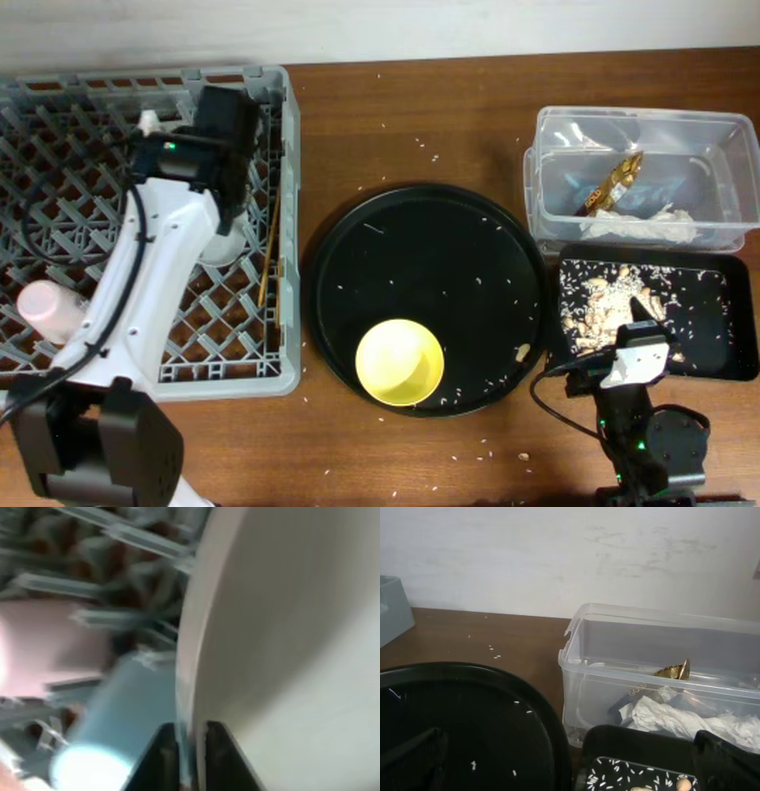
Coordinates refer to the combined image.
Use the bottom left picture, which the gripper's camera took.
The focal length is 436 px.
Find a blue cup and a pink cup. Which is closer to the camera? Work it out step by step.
Blue cup: pixel (107, 750), depth ≈ 20.4 cm
Pink cup: pixel (21, 644), depth ≈ 25.7 cm
Depths: 20.4 < 25.7
Closer to the camera: blue cup
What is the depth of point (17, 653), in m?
0.254
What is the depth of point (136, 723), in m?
0.217
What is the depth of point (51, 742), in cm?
34.9
